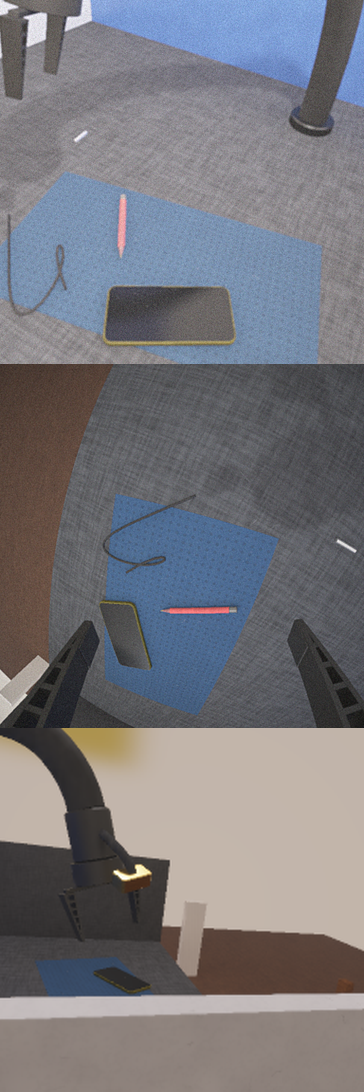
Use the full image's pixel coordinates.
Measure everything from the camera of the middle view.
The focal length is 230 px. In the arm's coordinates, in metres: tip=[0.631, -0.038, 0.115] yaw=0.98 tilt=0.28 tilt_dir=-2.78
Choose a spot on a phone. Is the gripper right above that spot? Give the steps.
Phone: pixel (125, 633)
Spot straight below the gripper: (226, 540)
Gap right in the picture ~ -0.162 m
Gap up in the picture ~ -0.174 m
Picture right, in the arm's axes = (cos(yaw), sin(yaw)) = (cos(0.98), sin(0.98)) = (0.557, 0.830)
Picture up, in the arm's axes = (-sin(yaw), cos(yaw)) = (-0.830, 0.557)
Move = gap right * picture right + gap up * picture up = -0.162 * (0.557, 0.830) + (-0.174) * (-0.830, 0.557) = (0.054, -0.231) m
Target = tip + move = (0.631, -0.038) + (0.054, -0.231) = (0.685, -0.269) m
Distance to move = sqrt(0.054**2 + (-0.231)**2) = 0.237 m
Lined up (within 0.02 m)? 0.237 >= 0.02, so no
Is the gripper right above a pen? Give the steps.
Pen: pixel (201, 610)
Spot straight below the gripper: (226, 540)
Gap right in the picture ~ -0.030 m
Gap up in the picture ~ -0.102 m
Picture right, in the arm's axes = (cos(yaw), sin(yaw)) = (cos(0.98), sin(0.98)) = (0.557, 0.830)
Picture up, in the arm's axes = (-sin(yaw), cos(yaw)) = (-0.830, 0.557)
Move = gap right * picture right + gap up * picture up = -0.030 * (0.557, 0.830) + (-0.102) * (-0.830, 0.557) = (0.068, -0.082) m
Target = tip + move = (0.631, -0.038) + (0.068, -0.082) = (0.699, -0.120) m
Distance to move = sqrt(0.068**2 + (-0.082)**2) = 0.107 m
Lined up (within 0.02 m)? 0.107 >= 0.02, so no
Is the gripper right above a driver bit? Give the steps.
Driver bit: pixel (345, 545)
Spot straight below the gripper: (226, 540)
Gap right in the picture ~ 0.156 m
Gap up in the picture ~ 0.006 m, ignoring height (the point only appears below the landing spot because of the viewpoint)
Picture right, in the arm's axes = (cos(yaw), sin(yaw)) = (cos(0.98), sin(0.98)) = (0.557, 0.830)
Picture up, in the arm's axes = (-sin(yaw), cos(yaw)) = (-0.830, 0.557)
Move = gap right * picture right + gap up * picture up = 0.156 * (0.557, 0.830) + 0.006 * (-0.830, 0.557) = (0.082, 0.133) m
Target = tip + move = (0.631, -0.038) + (0.082, 0.133) = (0.713, 0.095) m
Distance to move = sqrt(0.082**2 + 0.133**2) = 0.156 m
Lined up (within 0.02 m)? 0.156 >= 0.02, so no
